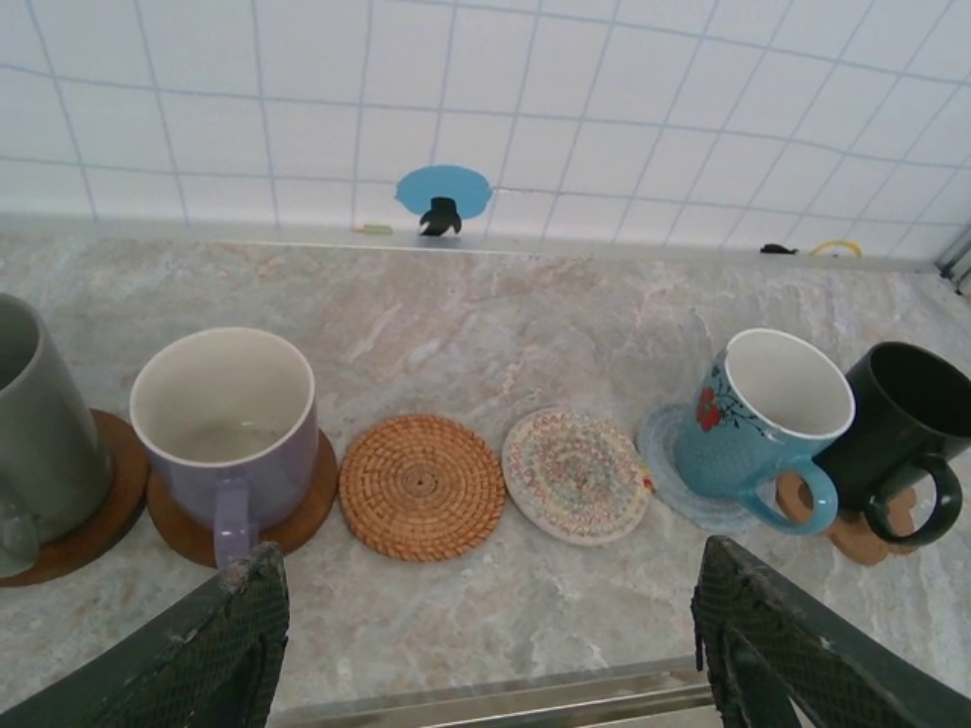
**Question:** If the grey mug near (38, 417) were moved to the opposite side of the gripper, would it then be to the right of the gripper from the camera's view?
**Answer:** Yes.

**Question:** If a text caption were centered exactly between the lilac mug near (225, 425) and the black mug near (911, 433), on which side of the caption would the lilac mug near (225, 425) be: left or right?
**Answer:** Left.

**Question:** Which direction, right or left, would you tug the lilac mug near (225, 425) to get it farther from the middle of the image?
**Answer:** Left.

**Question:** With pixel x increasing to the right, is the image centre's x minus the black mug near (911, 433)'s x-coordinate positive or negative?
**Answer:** Negative.

